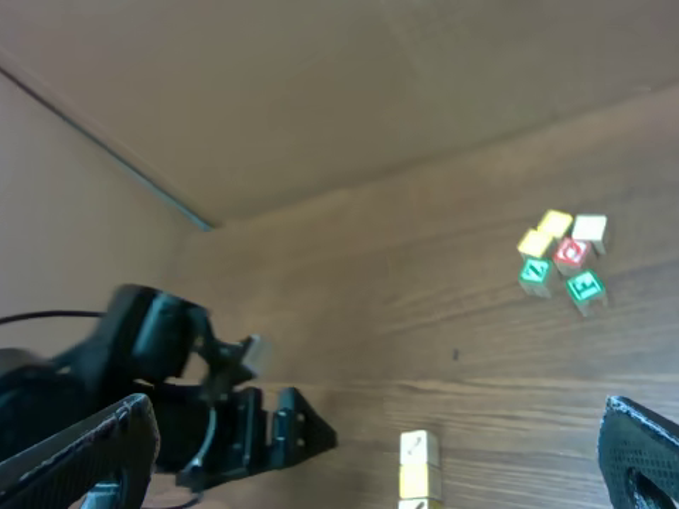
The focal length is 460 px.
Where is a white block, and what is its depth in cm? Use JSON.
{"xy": [418, 440], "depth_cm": 45.7}
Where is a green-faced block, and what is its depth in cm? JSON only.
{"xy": [538, 270], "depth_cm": 48.4}
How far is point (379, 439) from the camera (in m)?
0.518
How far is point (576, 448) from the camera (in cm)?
40.1
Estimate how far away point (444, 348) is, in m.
0.534
